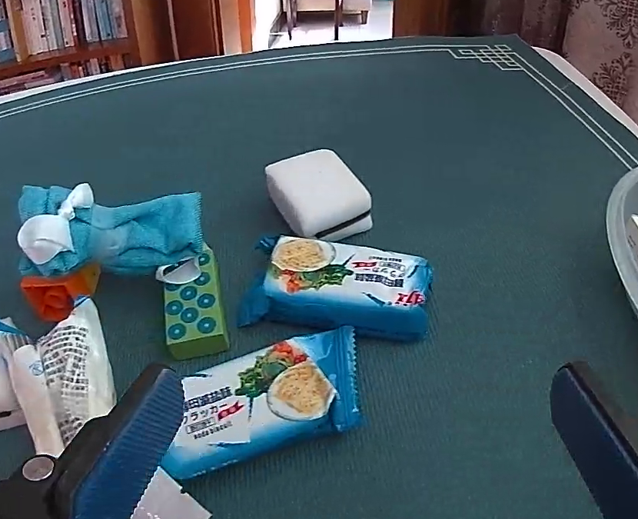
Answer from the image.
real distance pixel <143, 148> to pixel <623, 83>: 76.2 centimeters.
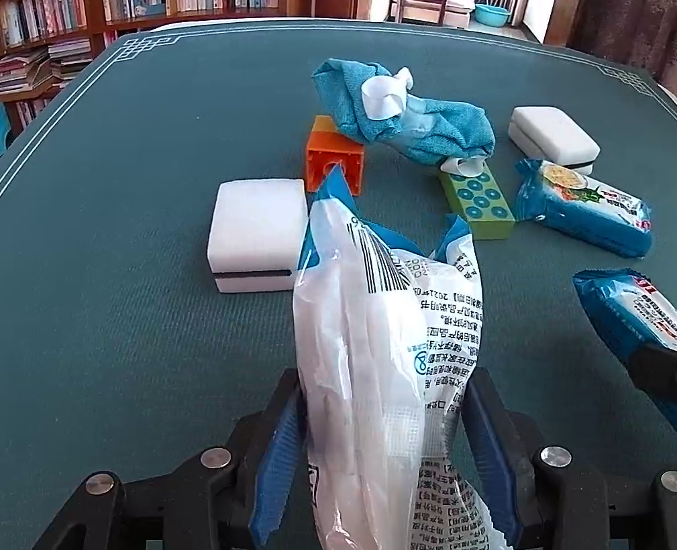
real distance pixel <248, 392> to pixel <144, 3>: 150.5 centimeters.
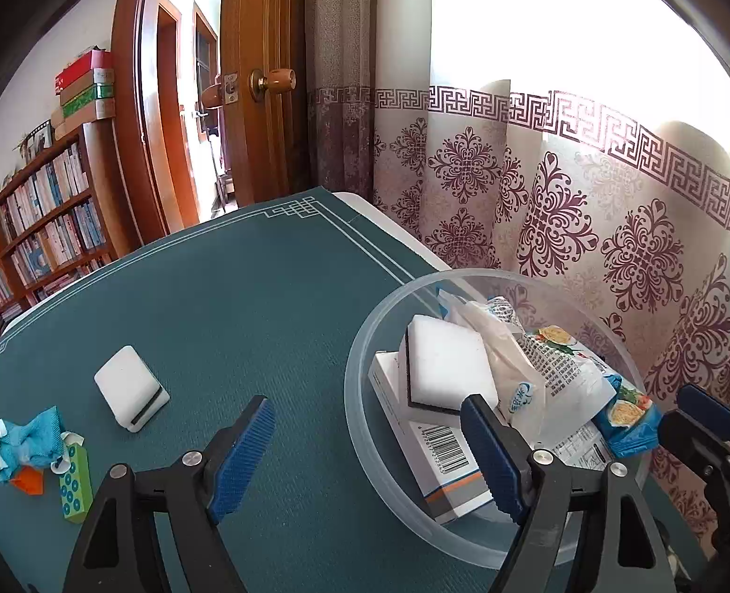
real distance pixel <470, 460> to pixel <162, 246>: 45.0 centimeters.
